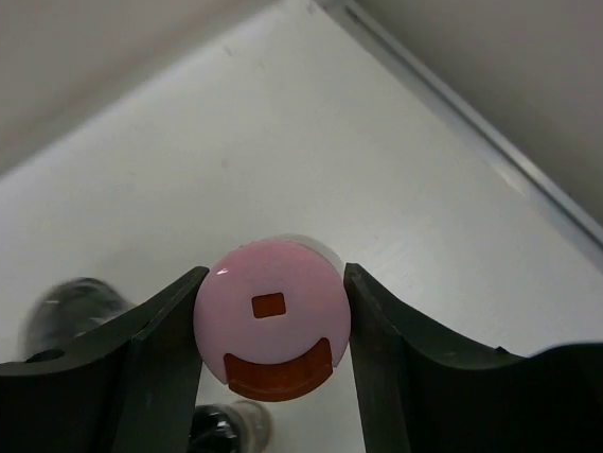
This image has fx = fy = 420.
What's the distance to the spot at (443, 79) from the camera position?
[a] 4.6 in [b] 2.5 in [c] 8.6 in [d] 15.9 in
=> d
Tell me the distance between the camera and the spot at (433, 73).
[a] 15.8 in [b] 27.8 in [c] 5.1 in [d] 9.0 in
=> a
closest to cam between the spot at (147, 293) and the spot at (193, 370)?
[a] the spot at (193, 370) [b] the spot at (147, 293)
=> a
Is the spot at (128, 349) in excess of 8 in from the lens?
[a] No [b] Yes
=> a
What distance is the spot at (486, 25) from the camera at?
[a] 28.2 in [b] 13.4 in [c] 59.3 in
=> b
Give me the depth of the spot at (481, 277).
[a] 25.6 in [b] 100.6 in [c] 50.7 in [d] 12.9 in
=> d
